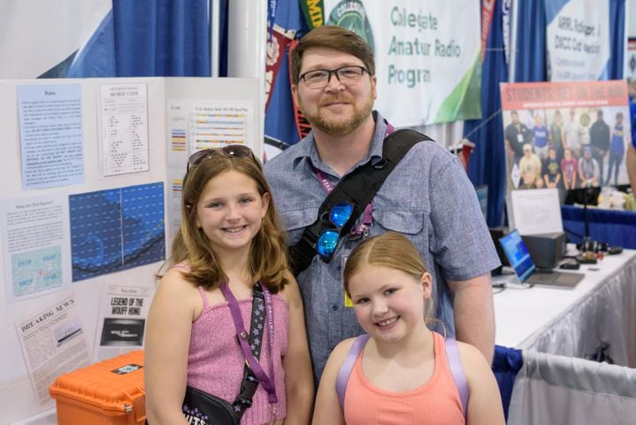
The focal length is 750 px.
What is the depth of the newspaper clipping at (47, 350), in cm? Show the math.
Edges: (25, 318), (48, 402)
Actual size ≈ 24.5 cm
Apparent size = √((48 - 25)² + (402 - 318)²) = 87 px
Distance = focal length × actual size / apparent size = 750 × 24.5 / 87 = 211.2 cm
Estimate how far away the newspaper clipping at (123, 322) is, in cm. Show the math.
Edges: (119, 284), (108, 358)
Actual size ≈ 22.9 cm
Apparent size = √((119 - 108)² + (358 - 284)²) = 75 px
Distance = focal length × actual size / apparent size = 750 × 22.9 / 75 = 229.0 cm
